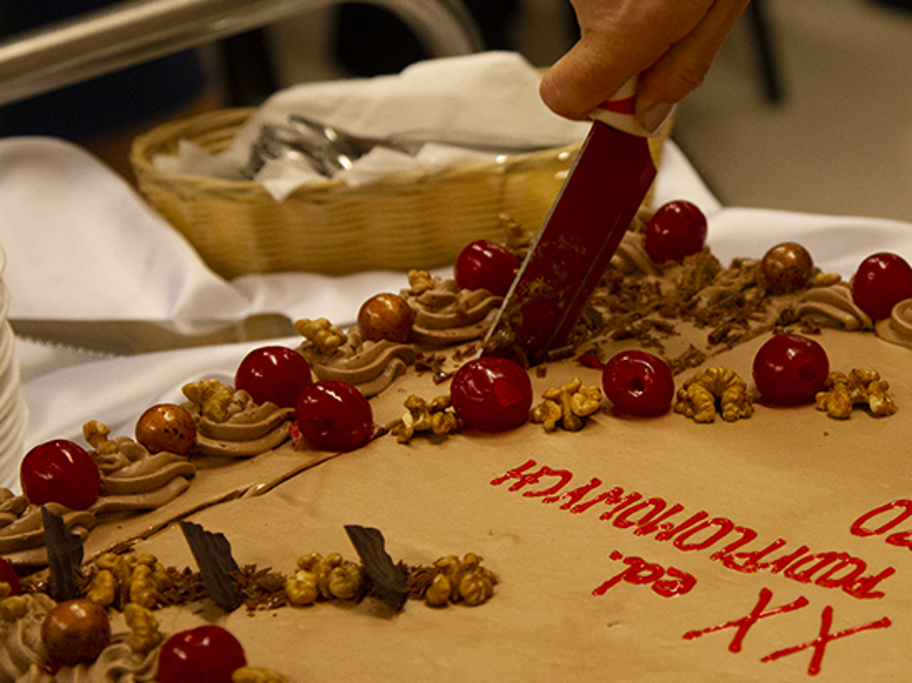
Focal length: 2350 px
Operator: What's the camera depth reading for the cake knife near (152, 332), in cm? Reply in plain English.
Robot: Seen from the camera, the cake knife near (152, 332) lies at a depth of 93.3 centimeters.
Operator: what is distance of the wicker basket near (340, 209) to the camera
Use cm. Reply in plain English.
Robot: The wicker basket near (340, 209) sits 95.1 centimeters from the camera.
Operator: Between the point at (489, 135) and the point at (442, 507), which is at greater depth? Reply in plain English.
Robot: Of the point at (489, 135) and the point at (442, 507), the one sitting further away is the point at (489, 135).
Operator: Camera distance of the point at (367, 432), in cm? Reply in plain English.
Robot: The camera sees the point at (367, 432) at a depth of 77.4 centimeters.
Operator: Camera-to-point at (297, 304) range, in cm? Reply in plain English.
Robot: From the viewpoint of this photo, the point at (297, 304) is 95.1 centimeters away.
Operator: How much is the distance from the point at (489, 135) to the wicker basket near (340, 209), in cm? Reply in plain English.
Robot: The Euclidean distance from the point at (489, 135) to the wicker basket near (340, 209) measures 7.8 centimeters.
